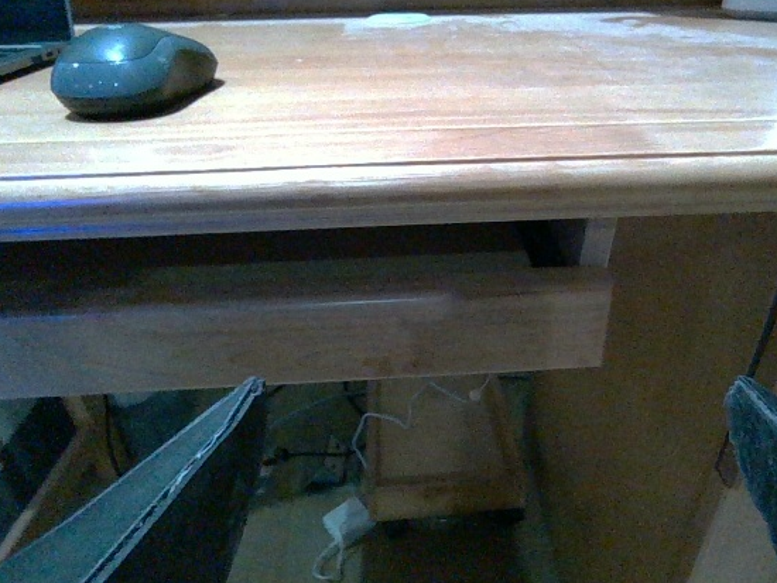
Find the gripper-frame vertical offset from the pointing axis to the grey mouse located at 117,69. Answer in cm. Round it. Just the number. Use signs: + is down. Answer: -2
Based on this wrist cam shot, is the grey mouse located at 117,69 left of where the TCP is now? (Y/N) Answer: Y.
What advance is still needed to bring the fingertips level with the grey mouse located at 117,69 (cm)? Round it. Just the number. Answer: 20
